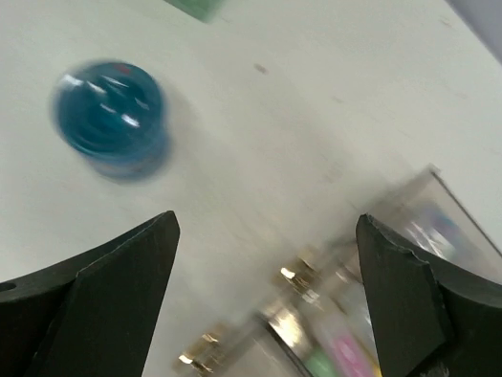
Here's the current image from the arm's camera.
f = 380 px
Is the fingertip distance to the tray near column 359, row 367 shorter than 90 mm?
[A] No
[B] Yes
[A] No

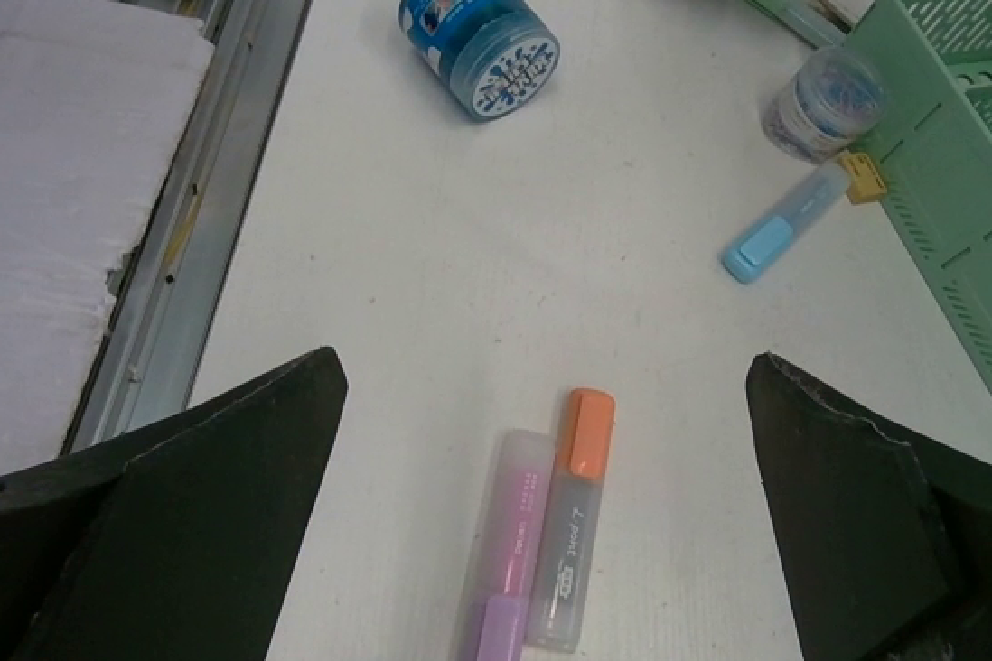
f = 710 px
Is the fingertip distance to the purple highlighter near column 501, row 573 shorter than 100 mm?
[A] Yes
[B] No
[B] No

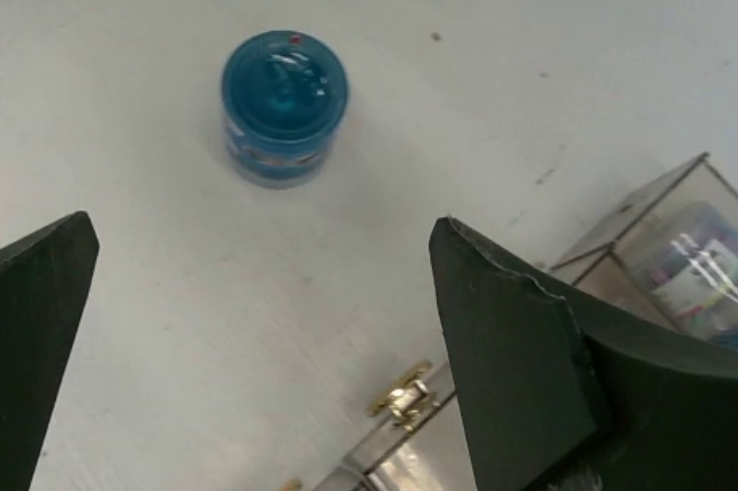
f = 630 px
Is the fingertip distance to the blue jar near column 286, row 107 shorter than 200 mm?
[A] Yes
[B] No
[A] Yes

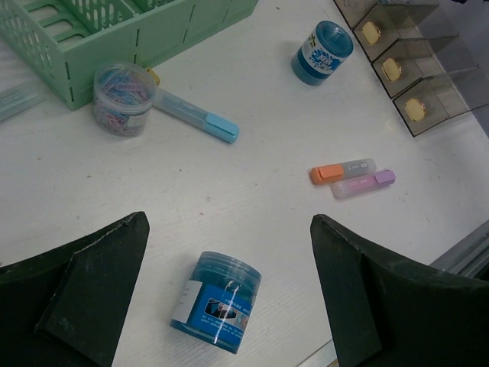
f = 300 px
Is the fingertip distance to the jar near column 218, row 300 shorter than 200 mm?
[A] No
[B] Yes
[B] Yes

